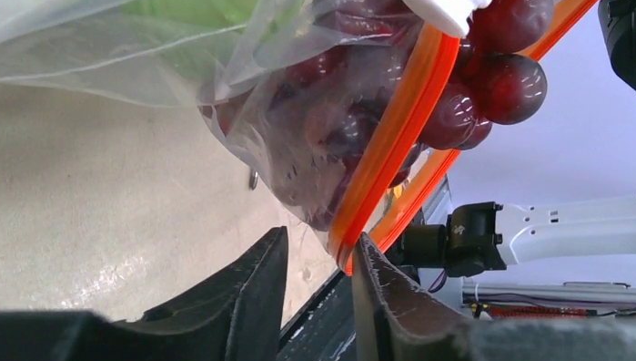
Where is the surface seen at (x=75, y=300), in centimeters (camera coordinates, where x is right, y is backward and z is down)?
(-13.2, -22.0, 6.5)

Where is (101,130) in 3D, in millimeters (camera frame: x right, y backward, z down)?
(-128, -239, -30)

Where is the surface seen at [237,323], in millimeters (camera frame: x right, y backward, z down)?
(-14, -70, 25)

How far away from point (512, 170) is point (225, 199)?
62.8 centimetres

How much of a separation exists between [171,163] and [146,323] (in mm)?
225

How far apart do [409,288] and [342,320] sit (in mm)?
368

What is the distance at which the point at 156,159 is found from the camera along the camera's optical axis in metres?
0.27

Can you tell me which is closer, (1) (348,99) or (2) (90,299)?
(1) (348,99)

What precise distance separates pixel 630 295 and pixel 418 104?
0.83m

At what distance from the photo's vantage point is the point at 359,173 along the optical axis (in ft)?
0.39

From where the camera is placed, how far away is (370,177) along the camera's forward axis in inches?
4.54

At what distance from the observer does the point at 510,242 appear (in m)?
0.46

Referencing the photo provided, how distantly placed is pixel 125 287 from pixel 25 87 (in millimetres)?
123

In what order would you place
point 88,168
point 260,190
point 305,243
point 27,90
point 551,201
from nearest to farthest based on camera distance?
point 27,90 → point 88,168 → point 260,190 → point 305,243 → point 551,201

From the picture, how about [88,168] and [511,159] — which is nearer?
[88,168]

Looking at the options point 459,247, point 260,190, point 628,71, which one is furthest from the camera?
point 459,247

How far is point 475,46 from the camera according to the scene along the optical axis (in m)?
0.12

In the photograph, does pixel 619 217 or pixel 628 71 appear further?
pixel 619 217

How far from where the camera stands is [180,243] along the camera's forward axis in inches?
10.94

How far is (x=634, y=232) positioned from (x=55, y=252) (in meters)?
0.50

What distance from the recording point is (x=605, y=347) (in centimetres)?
3.0

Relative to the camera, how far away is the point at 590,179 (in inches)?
26.82

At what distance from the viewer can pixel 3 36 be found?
18.3cm
